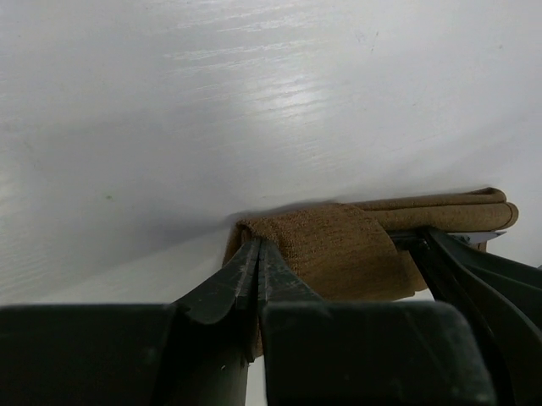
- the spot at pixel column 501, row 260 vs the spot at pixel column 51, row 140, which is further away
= spot at pixel column 501, row 260
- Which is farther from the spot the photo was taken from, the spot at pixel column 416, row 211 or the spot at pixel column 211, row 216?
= spot at pixel column 416, row 211
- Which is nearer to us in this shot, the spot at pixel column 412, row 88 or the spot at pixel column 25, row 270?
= spot at pixel column 25, row 270
